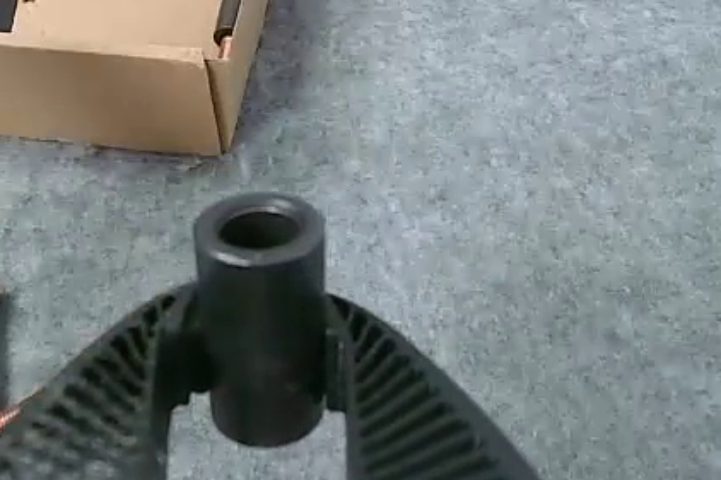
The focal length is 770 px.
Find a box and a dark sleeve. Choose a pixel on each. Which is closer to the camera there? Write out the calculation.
Box: pixel (29, 89), depth: about 31.5 cm
Dark sleeve: pixel (260, 294), depth: about 11.3 cm
Comparison: 11.3 < 31.5
Answer: dark sleeve
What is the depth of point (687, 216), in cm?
33.5
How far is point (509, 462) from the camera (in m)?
0.091
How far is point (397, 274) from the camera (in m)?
0.321
